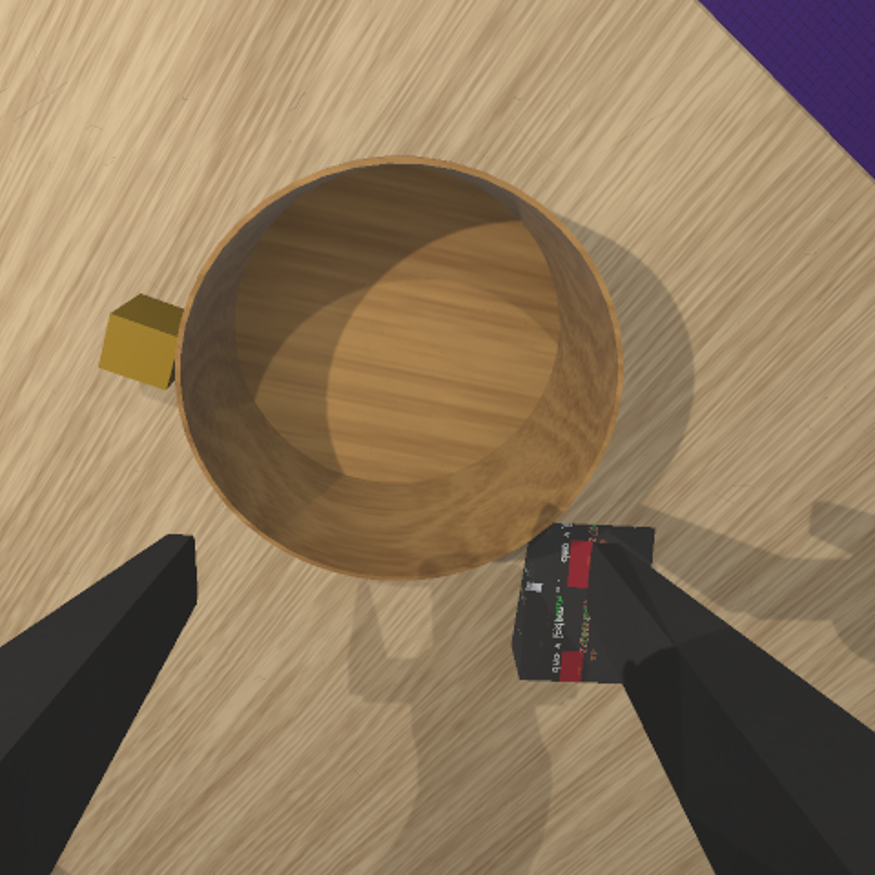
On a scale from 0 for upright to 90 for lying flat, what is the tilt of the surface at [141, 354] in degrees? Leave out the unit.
90
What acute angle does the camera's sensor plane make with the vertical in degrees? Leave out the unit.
66
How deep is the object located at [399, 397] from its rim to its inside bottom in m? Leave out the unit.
0.07
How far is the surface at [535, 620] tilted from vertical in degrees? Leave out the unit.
71
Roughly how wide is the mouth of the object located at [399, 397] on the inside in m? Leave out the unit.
0.16
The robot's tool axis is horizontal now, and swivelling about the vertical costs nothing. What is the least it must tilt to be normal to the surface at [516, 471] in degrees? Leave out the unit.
4
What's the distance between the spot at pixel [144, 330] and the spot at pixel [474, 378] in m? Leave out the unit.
0.15
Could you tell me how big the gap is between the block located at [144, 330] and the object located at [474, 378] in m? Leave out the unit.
0.01
